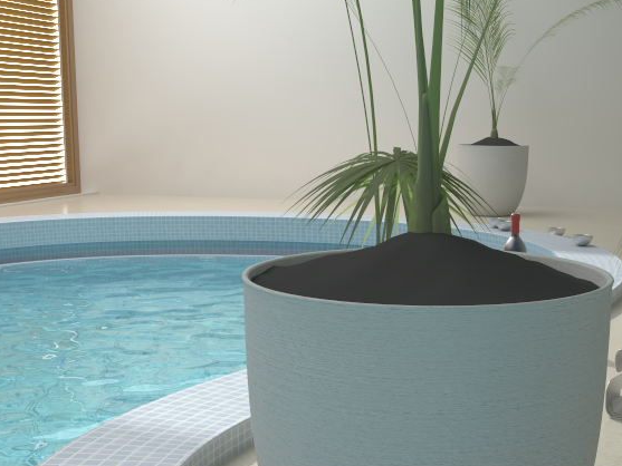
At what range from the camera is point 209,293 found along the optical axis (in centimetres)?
660

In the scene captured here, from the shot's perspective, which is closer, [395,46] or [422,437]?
[422,437]

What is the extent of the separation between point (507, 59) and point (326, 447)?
8.72 m

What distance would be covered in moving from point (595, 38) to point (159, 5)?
4.65 metres

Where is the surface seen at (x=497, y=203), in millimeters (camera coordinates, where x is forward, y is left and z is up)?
(8838, -1680, 268)

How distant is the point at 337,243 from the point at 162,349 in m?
3.20

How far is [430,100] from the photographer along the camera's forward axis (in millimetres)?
1722

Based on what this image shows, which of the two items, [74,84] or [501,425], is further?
[74,84]

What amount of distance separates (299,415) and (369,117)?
8909 millimetres

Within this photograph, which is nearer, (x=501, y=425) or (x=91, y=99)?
(x=501, y=425)

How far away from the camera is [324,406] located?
154 centimetres

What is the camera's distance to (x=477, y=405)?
1.48m

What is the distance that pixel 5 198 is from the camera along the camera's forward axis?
10271 millimetres

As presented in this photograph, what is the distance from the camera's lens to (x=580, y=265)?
1.86m

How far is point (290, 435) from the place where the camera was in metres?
1.60

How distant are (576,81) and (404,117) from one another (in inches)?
69.7

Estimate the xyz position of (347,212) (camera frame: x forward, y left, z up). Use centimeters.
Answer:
(935, -35, 19)

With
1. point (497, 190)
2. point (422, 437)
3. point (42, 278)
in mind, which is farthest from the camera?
point (497, 190)

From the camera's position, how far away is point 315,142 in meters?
10.6

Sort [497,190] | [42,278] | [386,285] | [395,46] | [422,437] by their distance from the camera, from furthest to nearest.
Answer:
1. [395,46]
2. [497,190]
3. [42,278]
4. [386,285]
5. [422,437]

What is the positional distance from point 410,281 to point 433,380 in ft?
0.76

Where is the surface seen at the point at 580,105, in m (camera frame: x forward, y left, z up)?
(9.60, -2.64, 1.26)

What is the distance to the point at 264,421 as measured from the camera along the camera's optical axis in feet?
5.47
